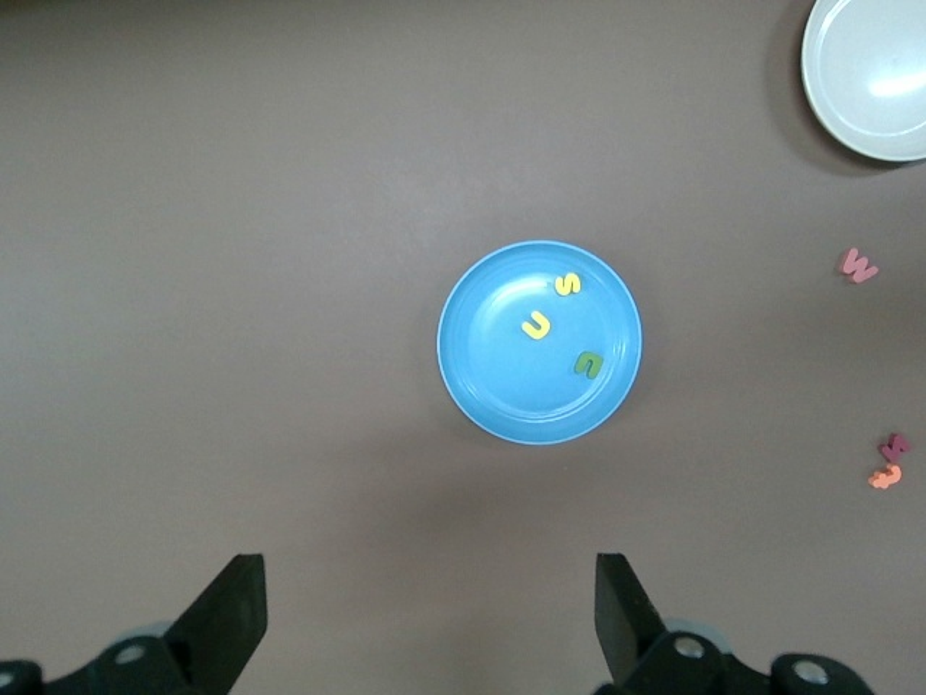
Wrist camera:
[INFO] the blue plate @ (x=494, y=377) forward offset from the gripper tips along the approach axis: 396 mm
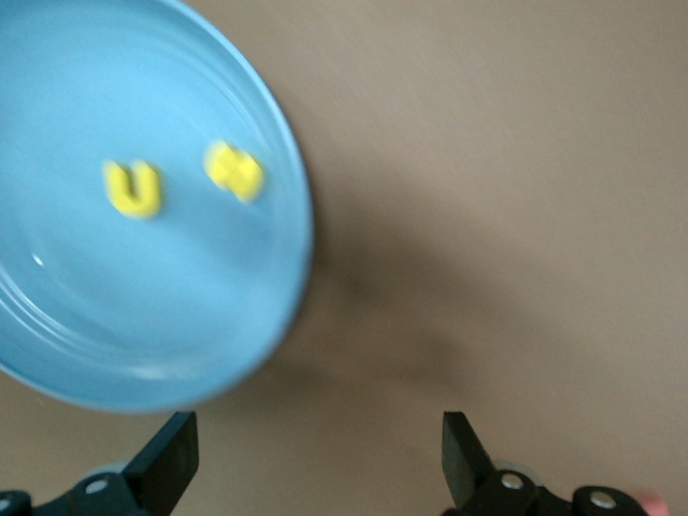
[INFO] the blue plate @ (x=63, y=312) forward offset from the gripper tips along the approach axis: 55 mm
